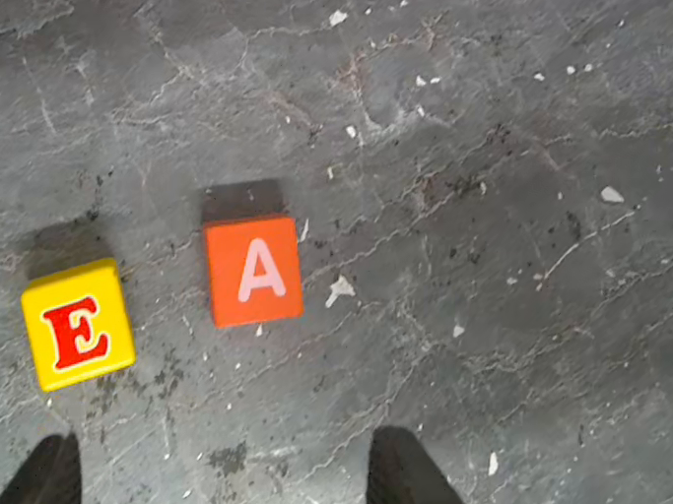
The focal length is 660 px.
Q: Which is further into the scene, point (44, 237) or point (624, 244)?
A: point (624, 244)
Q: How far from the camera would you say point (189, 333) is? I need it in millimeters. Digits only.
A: 227
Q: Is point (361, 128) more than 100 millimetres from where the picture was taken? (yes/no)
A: Yes.
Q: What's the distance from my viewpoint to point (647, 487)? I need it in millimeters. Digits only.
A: 288
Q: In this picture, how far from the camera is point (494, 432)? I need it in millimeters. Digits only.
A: 266
